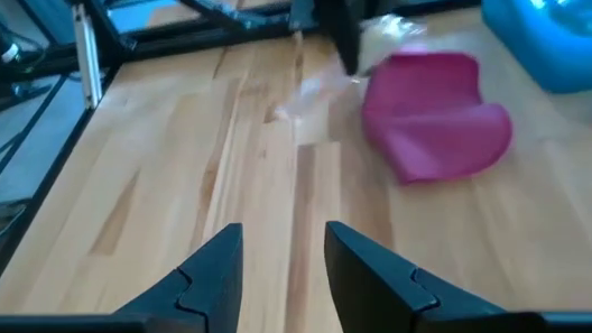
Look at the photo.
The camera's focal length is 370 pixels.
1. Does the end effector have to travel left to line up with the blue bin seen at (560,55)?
no
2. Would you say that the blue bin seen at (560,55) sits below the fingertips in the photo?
no
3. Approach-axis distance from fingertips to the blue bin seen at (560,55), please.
24.7 cm
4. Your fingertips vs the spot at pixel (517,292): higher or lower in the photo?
higher
